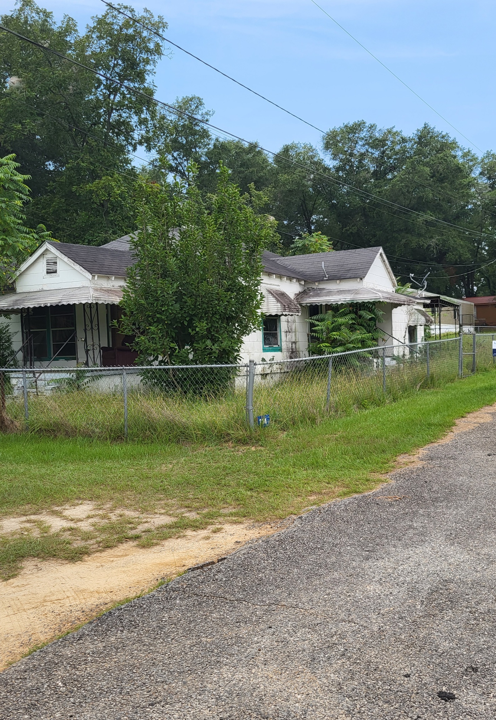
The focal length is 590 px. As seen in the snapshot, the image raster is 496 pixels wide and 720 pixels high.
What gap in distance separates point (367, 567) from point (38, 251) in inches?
603

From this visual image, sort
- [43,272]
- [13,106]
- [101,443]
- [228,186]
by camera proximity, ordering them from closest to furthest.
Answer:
[101,443] < [228,186] < [43,272] < [13,106]

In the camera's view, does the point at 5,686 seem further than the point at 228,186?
No

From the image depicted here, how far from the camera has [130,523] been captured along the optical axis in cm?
593

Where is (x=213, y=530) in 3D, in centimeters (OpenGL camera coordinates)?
(-33, -162, -565)

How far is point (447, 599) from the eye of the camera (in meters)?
3.89

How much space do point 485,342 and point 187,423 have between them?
1424 cm

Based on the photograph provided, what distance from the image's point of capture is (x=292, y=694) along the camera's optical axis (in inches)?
115

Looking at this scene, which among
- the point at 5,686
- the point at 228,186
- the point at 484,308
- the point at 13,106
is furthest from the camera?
the point at 484,308

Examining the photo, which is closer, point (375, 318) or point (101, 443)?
point (101, 443)

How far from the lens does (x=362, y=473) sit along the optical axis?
7.38 m

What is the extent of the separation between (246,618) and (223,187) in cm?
1065

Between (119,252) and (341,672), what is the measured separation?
17247 millimetres

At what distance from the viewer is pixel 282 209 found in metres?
59.8

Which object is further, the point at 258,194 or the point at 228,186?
the point at 258,194

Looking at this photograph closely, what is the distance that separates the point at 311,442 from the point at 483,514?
3.58 m

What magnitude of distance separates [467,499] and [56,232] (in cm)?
3725

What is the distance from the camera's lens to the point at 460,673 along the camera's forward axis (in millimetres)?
3051

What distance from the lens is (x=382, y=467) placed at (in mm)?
7641

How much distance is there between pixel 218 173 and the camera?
13570mm

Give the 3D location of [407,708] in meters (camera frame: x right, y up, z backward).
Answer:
(0.75, -1.64, -2.79)

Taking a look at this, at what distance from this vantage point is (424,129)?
57.3 metres

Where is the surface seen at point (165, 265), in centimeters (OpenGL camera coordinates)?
(-172, 197, -1241)
